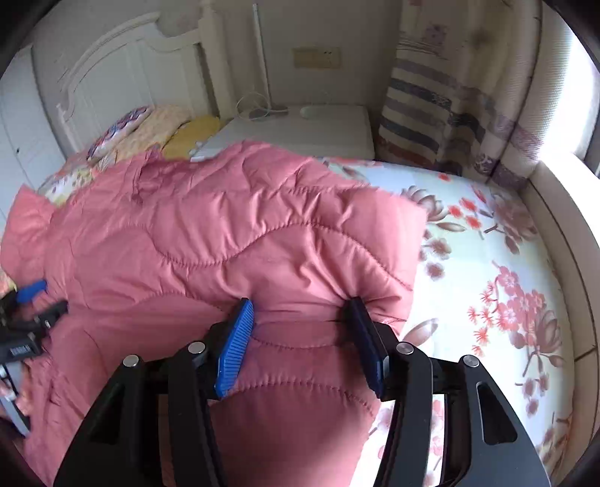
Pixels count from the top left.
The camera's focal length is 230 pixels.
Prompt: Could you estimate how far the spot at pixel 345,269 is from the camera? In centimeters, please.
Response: ~11.2cm

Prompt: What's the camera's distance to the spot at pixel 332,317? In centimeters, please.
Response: ~11.0cm

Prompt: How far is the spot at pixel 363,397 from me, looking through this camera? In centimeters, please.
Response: ~7.9cm

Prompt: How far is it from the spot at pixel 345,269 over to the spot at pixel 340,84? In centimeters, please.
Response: ~85.8cm

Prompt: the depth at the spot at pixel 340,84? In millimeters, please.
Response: ~698mm

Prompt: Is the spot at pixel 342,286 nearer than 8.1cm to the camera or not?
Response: no

